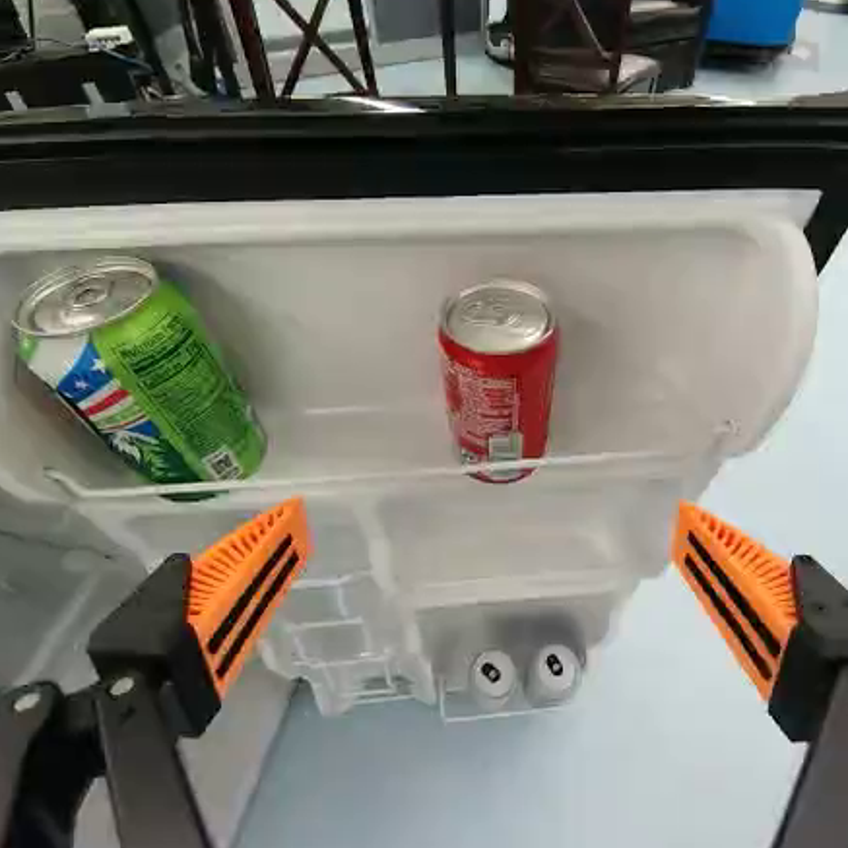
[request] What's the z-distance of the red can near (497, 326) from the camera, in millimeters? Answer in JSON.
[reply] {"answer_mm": 206}
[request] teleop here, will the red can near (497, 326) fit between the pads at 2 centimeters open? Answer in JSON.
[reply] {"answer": false}
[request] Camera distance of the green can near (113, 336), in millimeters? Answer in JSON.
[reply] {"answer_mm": 179}
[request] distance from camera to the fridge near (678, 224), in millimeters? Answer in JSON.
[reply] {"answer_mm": 208}
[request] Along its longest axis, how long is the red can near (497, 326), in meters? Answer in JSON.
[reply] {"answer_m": 0.090}
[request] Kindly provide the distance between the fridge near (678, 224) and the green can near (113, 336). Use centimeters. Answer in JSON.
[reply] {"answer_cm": 23.9}
